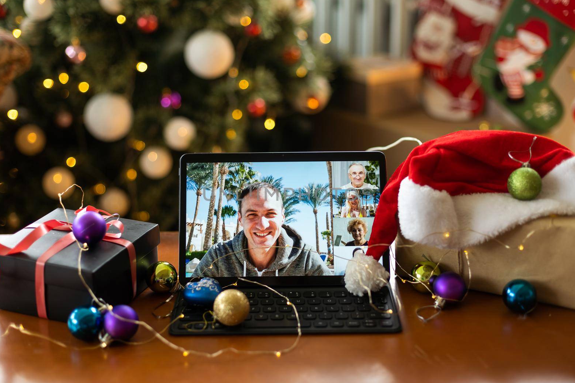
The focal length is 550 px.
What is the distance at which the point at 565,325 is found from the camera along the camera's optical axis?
739 millimetres

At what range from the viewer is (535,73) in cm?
192

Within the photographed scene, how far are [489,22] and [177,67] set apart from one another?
3.77ft

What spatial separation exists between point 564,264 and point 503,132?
0.69 feet

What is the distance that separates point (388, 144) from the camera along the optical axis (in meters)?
2.10

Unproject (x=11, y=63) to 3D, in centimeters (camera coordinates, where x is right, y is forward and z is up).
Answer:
(-67, 133, 31)

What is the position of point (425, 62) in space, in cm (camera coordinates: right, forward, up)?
(56, 225, 53)

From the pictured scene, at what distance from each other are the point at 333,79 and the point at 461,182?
59.8 inches

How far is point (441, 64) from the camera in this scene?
2.20 meters

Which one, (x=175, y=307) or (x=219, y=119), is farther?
(x=219, y=119)

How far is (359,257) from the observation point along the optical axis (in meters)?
0.82

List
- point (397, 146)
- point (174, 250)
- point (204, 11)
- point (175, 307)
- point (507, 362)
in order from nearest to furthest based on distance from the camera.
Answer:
1. point (507, 362)
2. point (175, 307)
3. point (174, 250)
4. point (204, 11)
5. point (397, 146)

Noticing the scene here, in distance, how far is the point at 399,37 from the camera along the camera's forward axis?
7.72 feet

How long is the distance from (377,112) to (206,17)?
2.80ft

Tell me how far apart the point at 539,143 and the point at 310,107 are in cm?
126

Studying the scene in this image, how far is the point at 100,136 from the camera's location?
1.69m

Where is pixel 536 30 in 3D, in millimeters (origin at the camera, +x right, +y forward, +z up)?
(850, 1878, 552)

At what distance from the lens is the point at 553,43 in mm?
1849

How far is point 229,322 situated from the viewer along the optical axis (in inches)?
28.4

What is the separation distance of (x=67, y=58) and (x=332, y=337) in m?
1.48

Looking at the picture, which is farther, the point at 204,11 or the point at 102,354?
the point at 204,11

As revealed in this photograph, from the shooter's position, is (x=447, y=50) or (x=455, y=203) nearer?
(x=455, y=203)

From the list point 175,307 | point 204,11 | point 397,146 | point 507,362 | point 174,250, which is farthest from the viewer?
point 397,146
